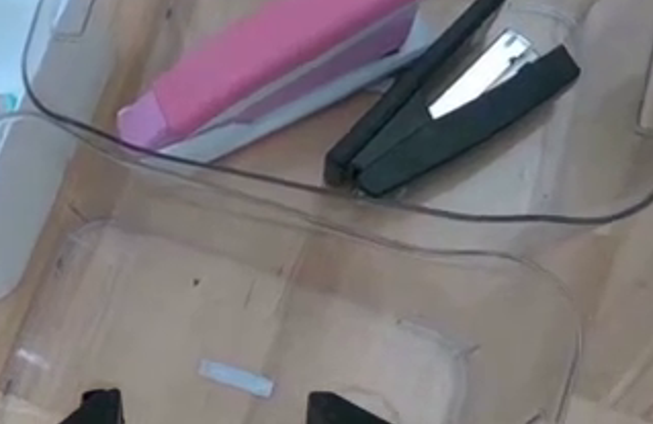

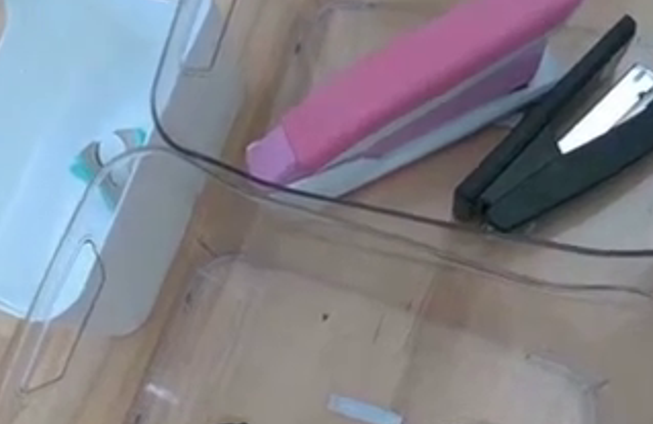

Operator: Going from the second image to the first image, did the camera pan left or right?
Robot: right
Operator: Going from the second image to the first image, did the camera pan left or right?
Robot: right
